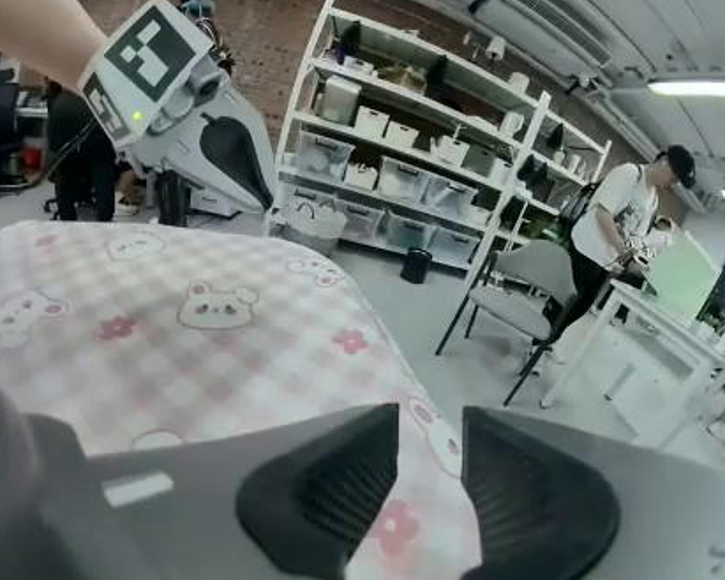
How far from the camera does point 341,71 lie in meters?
1.674

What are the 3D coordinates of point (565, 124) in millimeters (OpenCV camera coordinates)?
(1828, -1598, 1764)

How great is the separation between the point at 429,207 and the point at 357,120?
932mm

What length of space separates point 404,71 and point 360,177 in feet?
3.025

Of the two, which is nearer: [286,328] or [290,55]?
[286,328]

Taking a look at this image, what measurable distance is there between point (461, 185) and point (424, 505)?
235.6 centimetres

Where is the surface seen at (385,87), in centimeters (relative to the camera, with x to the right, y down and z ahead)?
(10.1, -153.8, 173.2)

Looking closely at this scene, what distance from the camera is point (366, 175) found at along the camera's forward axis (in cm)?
205.7

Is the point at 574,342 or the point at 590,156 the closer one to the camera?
the point at 574,342

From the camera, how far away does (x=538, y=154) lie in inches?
76.29

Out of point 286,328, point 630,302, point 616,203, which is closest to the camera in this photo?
point 286,328

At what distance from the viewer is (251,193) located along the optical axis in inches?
9.65

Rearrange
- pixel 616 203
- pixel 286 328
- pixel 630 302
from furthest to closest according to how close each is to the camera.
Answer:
pixel 616 203
pixel 630 302
pixel 286 328

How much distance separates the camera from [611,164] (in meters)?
2.422

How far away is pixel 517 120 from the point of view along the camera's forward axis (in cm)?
185.7

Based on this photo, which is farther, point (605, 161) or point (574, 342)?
point (605, 161)

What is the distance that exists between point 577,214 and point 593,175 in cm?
166.7

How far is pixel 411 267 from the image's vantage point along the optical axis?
2224mm

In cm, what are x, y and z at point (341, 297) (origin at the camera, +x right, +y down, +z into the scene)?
(-2.8, 0.9, 35.9)

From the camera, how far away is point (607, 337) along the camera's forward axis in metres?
0.909

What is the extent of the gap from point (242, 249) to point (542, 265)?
4.695 feet

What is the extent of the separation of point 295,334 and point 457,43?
3.193 m

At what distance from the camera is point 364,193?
2127 mm
